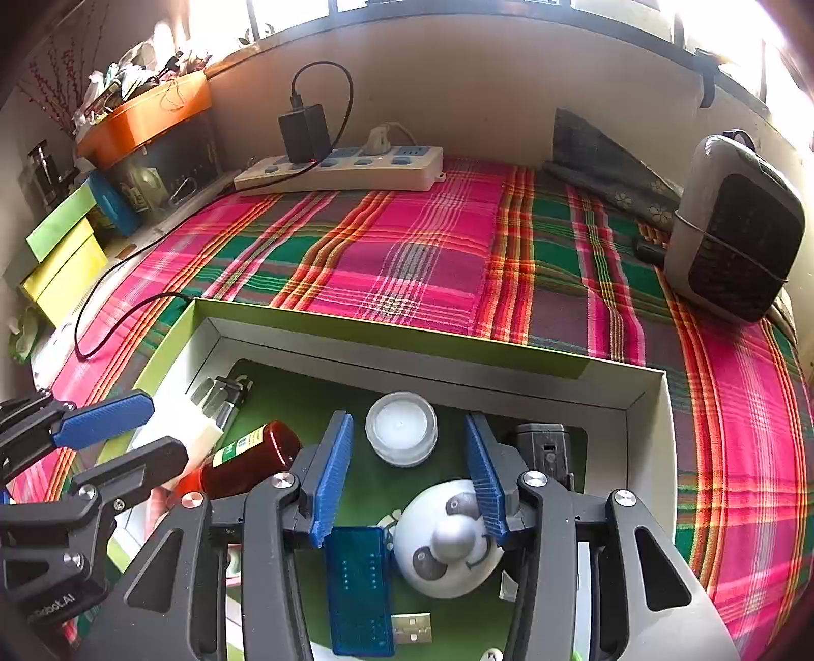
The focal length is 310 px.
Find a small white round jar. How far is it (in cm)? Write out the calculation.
Location: (401, 428)
Edge pixels: (401, 391), (401, 467)
Span in pixels = 467 - 391 = 76 px
True span ≈ 3.0 cm
Depth = focal length · true span / span in pixels = 310 · 3.0 / 76 = 12.2 cm
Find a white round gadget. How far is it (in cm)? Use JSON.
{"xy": [450, 538], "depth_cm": 8.2}
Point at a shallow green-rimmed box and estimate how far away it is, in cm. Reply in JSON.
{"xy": [385, 327], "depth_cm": 12.4}
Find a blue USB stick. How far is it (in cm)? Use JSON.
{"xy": [358, 590], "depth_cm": 8.0}
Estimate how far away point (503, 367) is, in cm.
12.0
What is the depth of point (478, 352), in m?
0.119
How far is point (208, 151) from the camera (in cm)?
38.7
